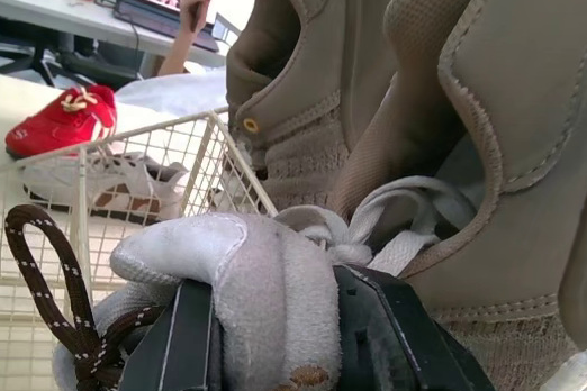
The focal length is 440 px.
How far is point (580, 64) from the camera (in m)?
0.073
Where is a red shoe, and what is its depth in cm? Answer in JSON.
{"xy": [82, 116], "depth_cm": 51.0}
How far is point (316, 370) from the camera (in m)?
0.067
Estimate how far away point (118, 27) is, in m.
1.022
